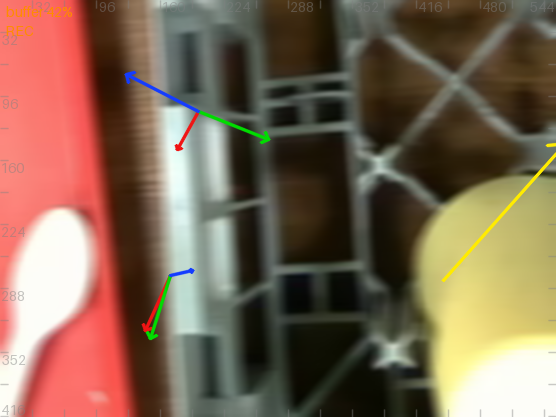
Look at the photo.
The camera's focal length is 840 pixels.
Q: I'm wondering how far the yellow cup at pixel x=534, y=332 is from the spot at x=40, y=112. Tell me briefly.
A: Around 22.3 centimetres, point to point.
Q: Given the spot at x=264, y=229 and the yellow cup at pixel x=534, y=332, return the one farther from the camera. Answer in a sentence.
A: The spot at x=264, y=229 is further away.
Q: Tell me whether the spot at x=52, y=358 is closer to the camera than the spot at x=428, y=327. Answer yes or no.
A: no
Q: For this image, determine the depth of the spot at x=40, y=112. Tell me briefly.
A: Approximately 35.3 centimetres.
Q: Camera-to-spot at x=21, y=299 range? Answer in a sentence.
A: Its depth is about 35.0 centimetres.
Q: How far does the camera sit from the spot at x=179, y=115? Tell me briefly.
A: 24.2 centimetres.
